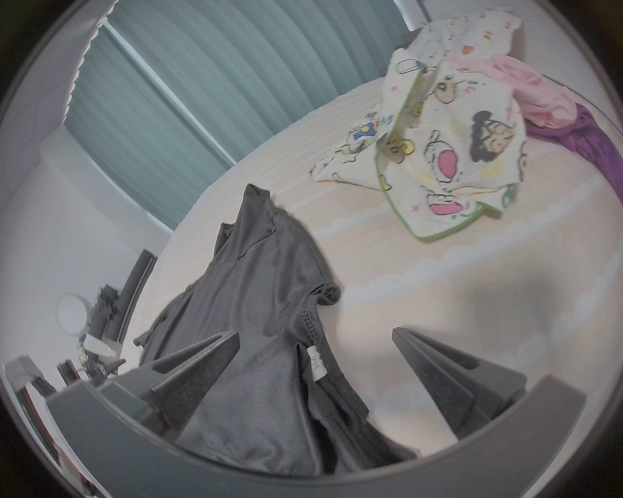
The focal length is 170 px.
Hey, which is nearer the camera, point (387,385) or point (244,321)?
In the comparison between point (387,385) and point (244,321), the closer to the camera is point (387,385).
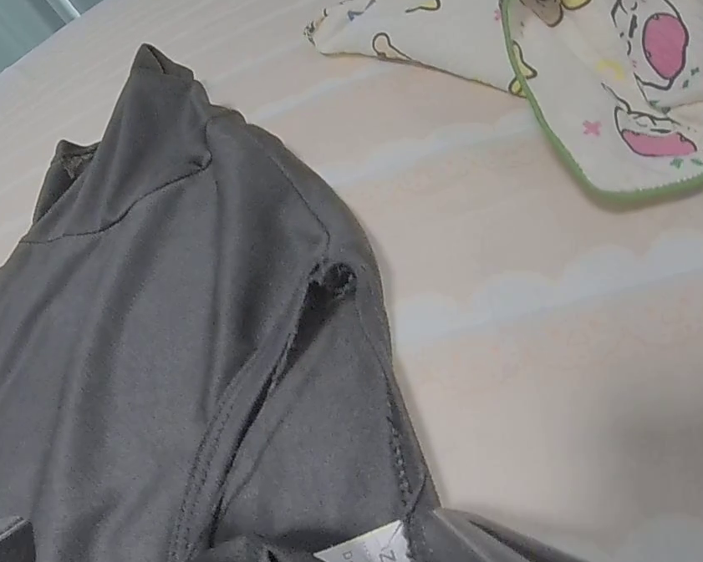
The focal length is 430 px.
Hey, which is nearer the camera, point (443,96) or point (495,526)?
In the comparison between point (443,96) and point (495,526), the closer to the camera is point (495,526).
